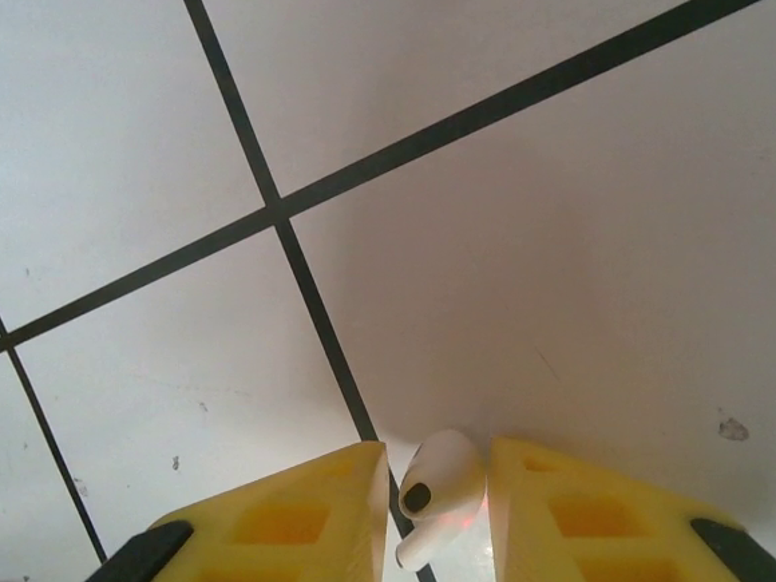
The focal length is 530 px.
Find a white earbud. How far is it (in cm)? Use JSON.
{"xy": [447, 467], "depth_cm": 9.1}
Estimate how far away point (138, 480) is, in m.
0.13
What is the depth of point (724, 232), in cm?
7.4
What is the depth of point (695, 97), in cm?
7.2
